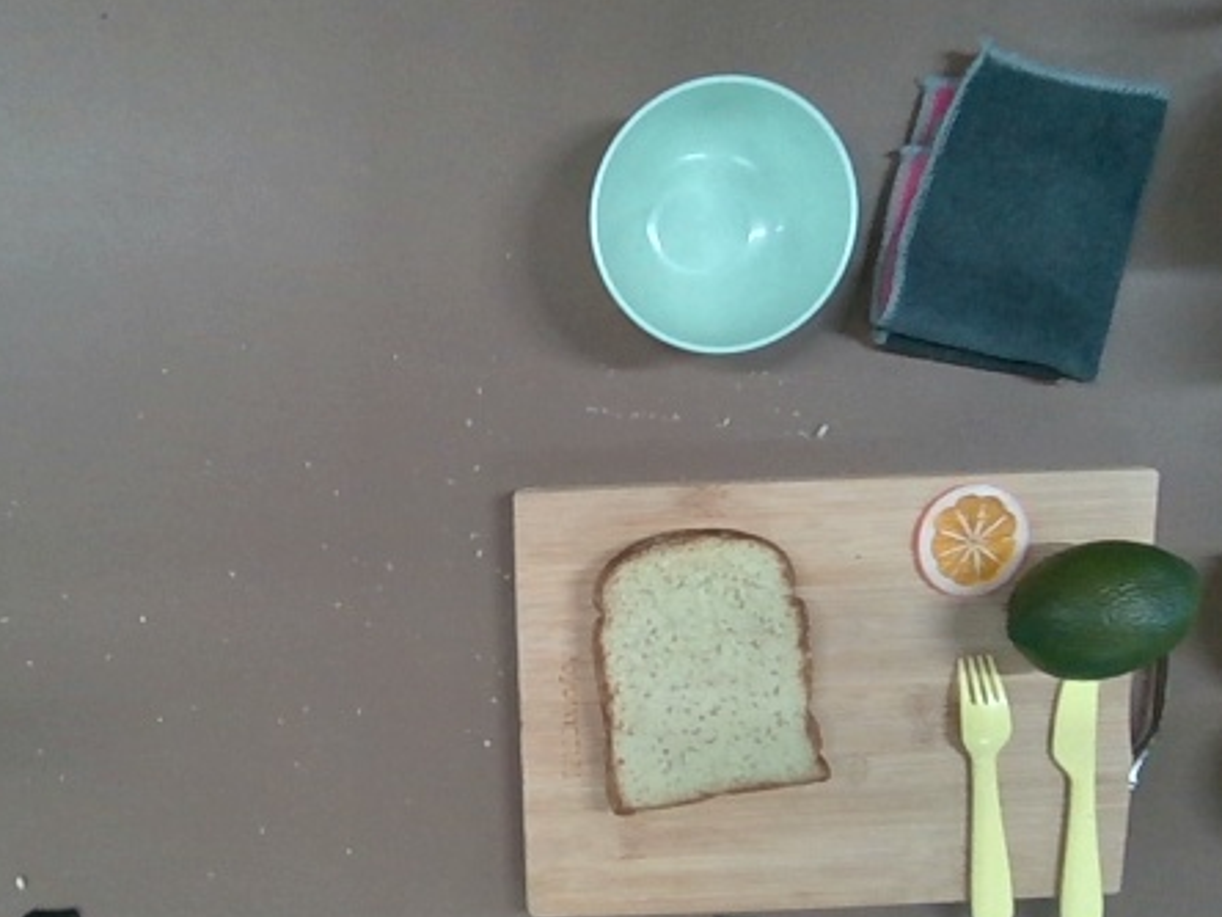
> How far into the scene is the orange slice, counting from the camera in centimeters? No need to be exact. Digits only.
54
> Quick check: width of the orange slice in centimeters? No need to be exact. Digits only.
6
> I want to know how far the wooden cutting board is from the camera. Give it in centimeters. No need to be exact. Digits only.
58
